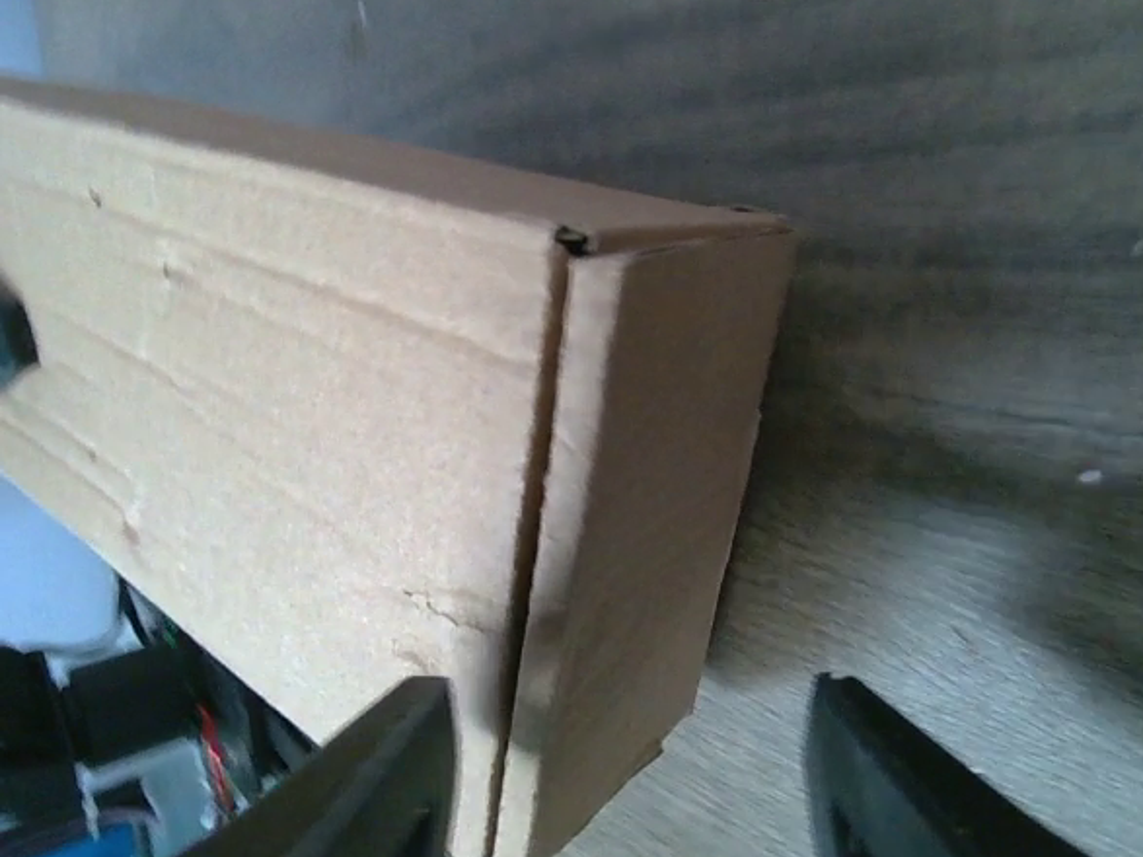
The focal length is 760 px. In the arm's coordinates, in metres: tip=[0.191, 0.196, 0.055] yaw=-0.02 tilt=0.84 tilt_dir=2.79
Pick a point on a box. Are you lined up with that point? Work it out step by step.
Box: pixel (396, 408)
Where the gripper would land if lowered straight down: (838, 615)
Gap right in the picture ≈ -0.025 m
Gap up in the picture ≈ 0.039 m
Picture right, in the arm's axes = (cos(yaw), sin(yaw)) = (cos(-0.02), sin(-0.02)) = (1.000, -0.020)
Picture up, in the arm's axes = (-sin(yaw), cos(yaw)) = (0.020, 1.000)
Move = gap right × picture right + gap up × picture up = -0.025 × (1.000, -0.020) + 0.039 × (0.020, 1.000) = (-0.024, 0.040) m
Goal = tip + move = (0.191, 0.196) + (-0.024, 0.040) = (0.167, 0.236) m
Length of the move = √((-0.024)² + 0.040²) = 0.047 m
Lined up (within 0.02 m)? 0.047 ≥ 0.02, so no
